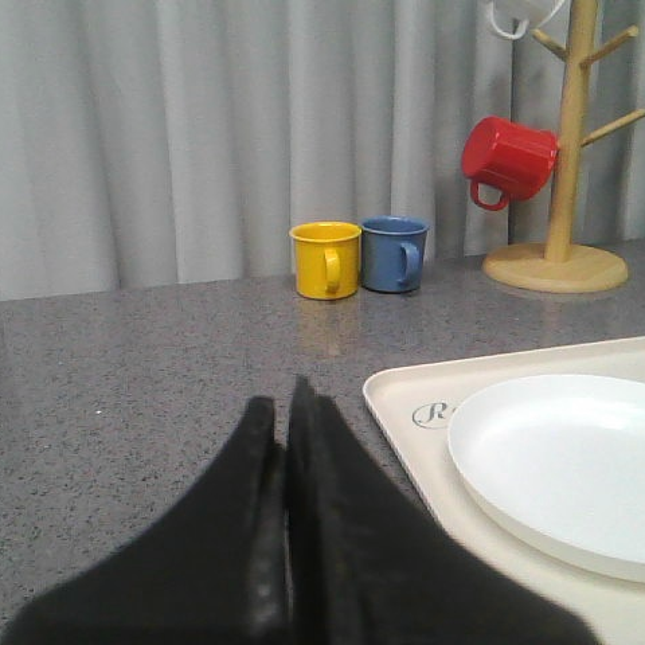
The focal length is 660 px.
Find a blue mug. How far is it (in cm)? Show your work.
Pixel: (393, 241)
Opposite edges: (362, 254), (422, 254)
Size in pixels = 422 - 362 = 60 px
Physical size ≈ 6.6 cm
Depth = focal length × physical size / size in pixels = 660 × 6.6 / 60 = 72.6 cm
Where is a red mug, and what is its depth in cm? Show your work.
Pixel: (509, 155)
Opposite edges: (462, 155), (549, 178)
Size in pixels = √((549 - 462)² + (178 - 155)²) = 90 px
Physical size ≈ 9.3 cm
Depth = focal length × physical size / size in pixels = 660 × 9.3 / 90 = 68.2 cm
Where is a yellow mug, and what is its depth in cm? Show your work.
Pixel: (327, 245)
Opposite edges: (296, 260), (359, 260)
Size in pixels = 359 - 296 = 63 px
Physical size ≈ 6.6 cm
Depth = focal length × physical size / size in pixels = 660 × 6.6 / 63 = 69.1 cm
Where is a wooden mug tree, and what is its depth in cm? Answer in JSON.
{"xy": [556, 268], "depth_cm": 72.8}
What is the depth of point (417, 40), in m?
0.71
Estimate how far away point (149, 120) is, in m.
0.71
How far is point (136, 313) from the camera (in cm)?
68.3
